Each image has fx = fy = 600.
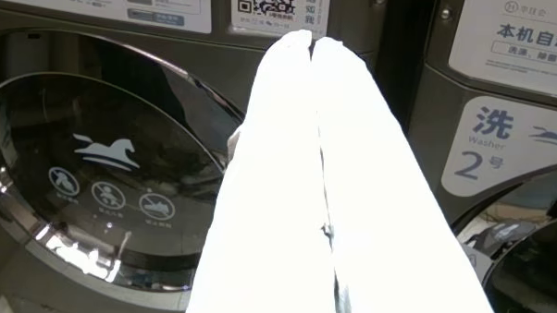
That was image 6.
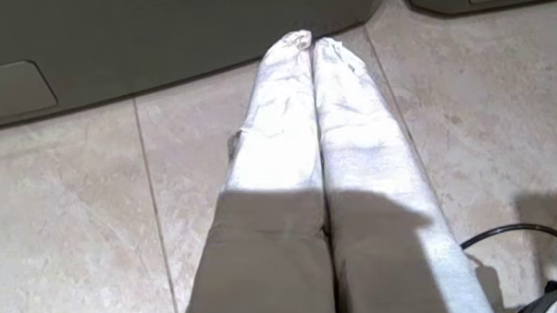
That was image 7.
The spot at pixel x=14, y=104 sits 0.714 m from the camera.
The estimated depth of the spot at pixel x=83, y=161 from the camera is 0.761 m.
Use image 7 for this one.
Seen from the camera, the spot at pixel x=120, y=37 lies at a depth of 0.657 m.
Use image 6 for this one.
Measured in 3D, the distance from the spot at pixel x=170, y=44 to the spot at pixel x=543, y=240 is 0.500 m.
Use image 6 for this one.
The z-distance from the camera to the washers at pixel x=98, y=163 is 0.859 m.
